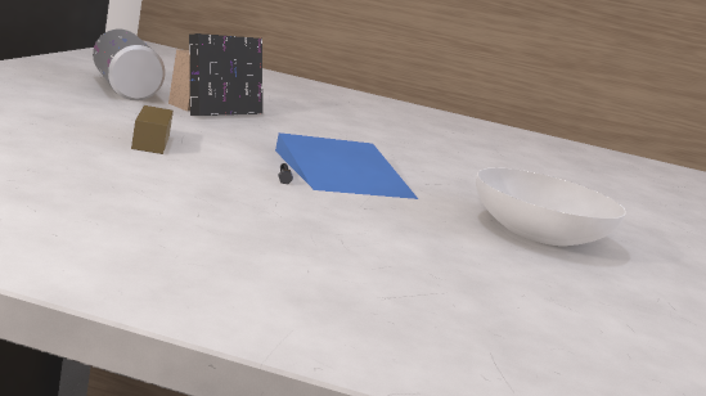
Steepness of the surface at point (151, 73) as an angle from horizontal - 90°
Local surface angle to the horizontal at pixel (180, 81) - 90°
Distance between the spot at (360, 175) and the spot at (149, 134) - 21 centimetres
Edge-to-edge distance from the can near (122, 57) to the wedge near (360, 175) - 19 centimetres
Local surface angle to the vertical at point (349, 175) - 81°
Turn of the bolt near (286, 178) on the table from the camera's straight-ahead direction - 11°
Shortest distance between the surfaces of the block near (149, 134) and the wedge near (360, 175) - 11 centimetres
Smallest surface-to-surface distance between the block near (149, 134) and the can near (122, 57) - 14 centimetres
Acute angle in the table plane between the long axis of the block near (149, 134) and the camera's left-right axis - 82°
